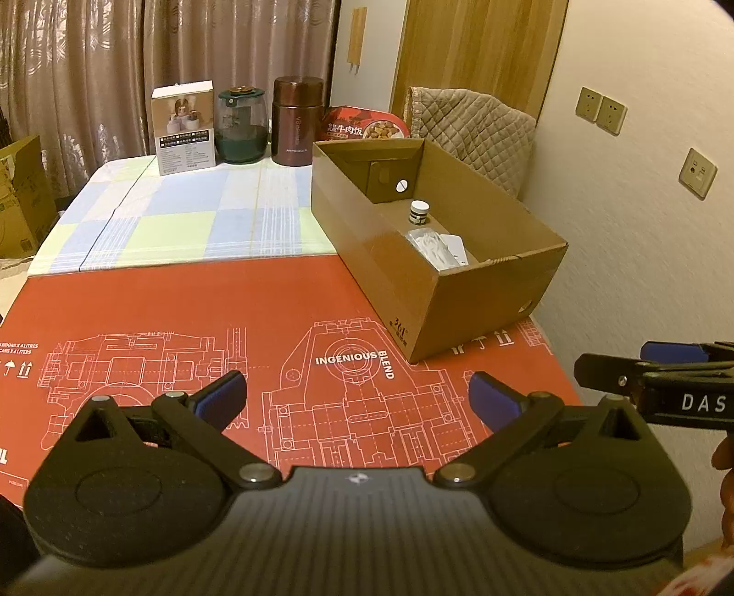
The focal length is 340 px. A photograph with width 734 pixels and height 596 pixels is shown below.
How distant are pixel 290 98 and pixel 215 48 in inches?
40.32

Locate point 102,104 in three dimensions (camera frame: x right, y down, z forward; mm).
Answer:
(-1233, -901, 1117)

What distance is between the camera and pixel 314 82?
613mm

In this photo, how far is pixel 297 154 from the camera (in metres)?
0.700

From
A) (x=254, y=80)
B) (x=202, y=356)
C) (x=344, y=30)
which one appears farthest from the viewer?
(x=254, y=80)

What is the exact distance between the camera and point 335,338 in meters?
0.390

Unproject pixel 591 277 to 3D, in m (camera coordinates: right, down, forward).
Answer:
(0.656, -0.039, 0.803)

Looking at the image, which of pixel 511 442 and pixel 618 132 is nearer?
pixel 511 442

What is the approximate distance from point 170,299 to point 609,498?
46.2 centimetres

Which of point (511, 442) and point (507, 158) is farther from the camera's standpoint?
point (507, 158)

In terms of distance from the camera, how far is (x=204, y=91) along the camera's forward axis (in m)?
0.556

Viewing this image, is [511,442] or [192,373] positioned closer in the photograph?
[511,442]

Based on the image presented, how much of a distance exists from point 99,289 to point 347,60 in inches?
42.83

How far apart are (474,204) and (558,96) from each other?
683 mm

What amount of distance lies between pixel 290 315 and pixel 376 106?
0.746m

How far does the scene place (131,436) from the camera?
6.3 centimetres

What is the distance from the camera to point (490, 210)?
1.567 ft

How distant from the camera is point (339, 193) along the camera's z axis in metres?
0.438

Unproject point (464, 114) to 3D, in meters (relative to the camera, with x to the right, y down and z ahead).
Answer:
(0.280, -0.465, 0.786)

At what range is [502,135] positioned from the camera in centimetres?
83.4

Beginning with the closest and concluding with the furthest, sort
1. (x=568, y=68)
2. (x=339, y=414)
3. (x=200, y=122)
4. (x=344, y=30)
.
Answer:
(x=339, y=414) < (x=200, y=122) < (x=568, y=68) < (x=344, y=30)

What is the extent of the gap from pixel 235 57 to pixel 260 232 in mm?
1223

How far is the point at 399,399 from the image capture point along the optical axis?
33.8 centimetres
